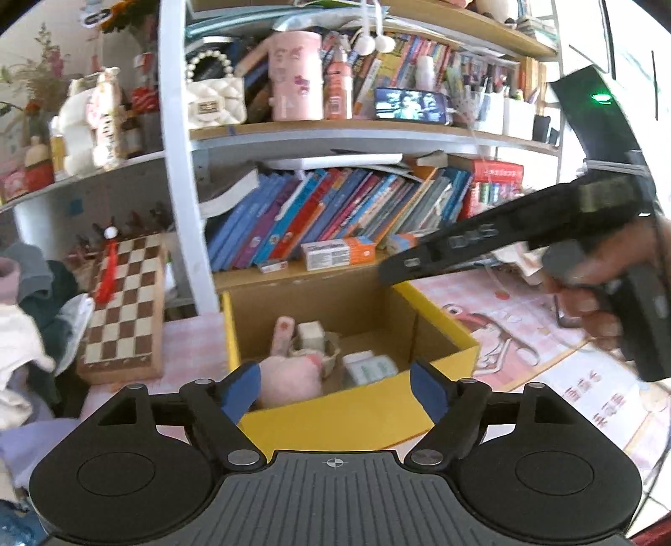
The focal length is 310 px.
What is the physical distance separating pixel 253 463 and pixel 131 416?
0.05 meters

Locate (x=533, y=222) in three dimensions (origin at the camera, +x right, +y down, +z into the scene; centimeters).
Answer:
(8.7, -2.9, 11.6)

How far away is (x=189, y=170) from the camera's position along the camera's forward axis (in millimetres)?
435

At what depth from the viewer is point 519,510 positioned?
0.04m

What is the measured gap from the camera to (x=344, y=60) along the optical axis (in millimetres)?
451

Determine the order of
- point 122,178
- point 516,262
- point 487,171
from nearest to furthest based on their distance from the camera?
1. point 516,262
2. point 122,178
3. point 487,171

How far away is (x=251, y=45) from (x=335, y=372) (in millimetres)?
555

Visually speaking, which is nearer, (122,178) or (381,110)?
(381,110)

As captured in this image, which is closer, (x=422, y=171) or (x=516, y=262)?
(x=516, y=262)

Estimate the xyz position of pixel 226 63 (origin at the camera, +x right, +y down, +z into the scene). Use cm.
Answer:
(-18.3, -37.7, 39.9)

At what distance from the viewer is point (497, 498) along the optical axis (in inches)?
1.70

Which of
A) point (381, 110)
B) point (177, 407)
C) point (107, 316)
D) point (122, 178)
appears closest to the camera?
point (177, 407)

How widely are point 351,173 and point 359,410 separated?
1.621ft

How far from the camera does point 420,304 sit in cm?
37.7

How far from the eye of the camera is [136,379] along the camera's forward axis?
15.02 inches

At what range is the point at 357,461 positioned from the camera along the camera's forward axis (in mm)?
59

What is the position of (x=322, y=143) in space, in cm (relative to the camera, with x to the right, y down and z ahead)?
(-3.4, -35.6, 70.5)

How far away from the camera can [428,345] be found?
376mm

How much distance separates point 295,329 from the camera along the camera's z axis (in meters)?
0.45

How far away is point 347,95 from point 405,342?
426 millimetres

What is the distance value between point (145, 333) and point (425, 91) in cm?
66.3

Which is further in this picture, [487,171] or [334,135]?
[487,171]

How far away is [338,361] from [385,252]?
33.8cm
